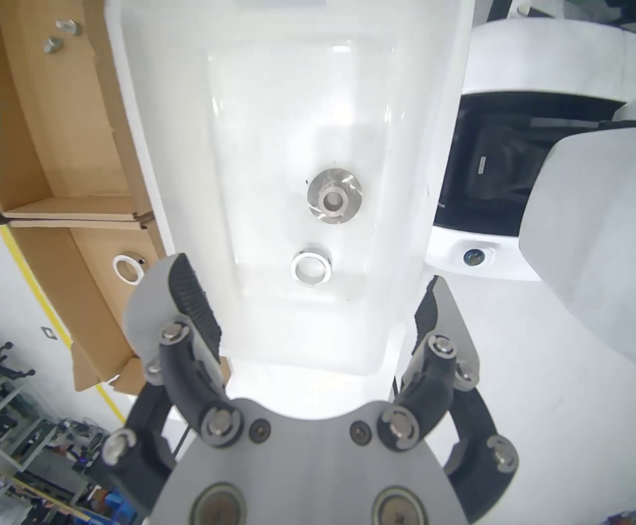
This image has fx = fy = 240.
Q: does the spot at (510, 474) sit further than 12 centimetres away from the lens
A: no
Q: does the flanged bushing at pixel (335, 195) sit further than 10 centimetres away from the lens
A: yes
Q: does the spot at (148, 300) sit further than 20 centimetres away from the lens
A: no
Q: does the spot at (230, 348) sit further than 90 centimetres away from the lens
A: no
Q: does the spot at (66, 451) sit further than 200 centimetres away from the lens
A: yes
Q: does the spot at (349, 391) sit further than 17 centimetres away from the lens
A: yes
